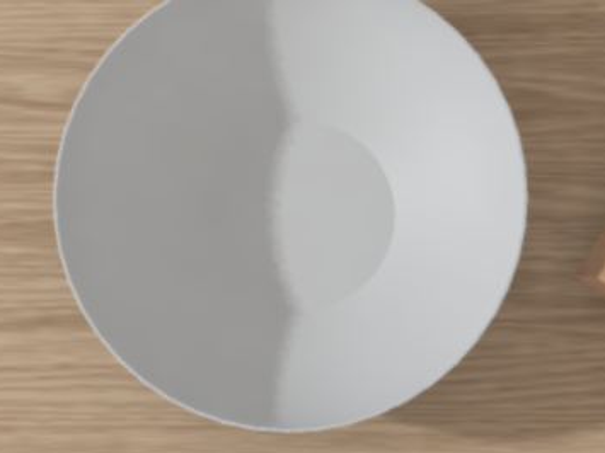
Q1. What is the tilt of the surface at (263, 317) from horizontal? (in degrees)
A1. 27

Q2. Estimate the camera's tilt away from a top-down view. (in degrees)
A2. 10

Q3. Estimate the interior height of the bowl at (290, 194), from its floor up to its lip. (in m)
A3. 0.055

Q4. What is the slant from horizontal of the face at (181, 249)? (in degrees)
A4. 27

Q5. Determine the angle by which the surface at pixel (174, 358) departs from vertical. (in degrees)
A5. 46

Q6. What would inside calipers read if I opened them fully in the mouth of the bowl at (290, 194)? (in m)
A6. 0.208

